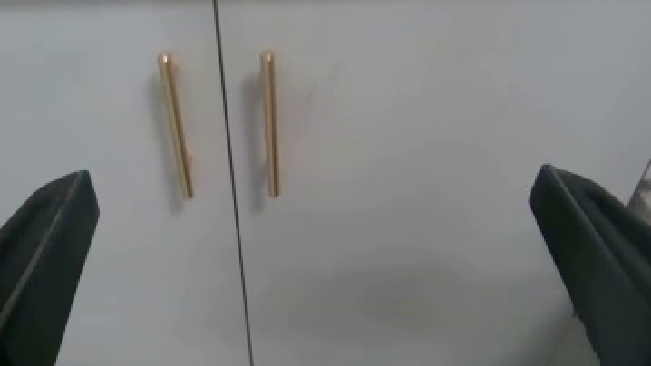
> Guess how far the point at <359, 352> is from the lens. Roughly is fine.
81 cm
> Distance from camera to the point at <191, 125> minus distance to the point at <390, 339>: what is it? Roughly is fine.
-28 cm
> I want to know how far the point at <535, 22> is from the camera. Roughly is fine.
48 cm
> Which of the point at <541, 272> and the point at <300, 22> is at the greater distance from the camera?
the point at <541, 272>
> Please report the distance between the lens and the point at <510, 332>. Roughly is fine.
81 cm
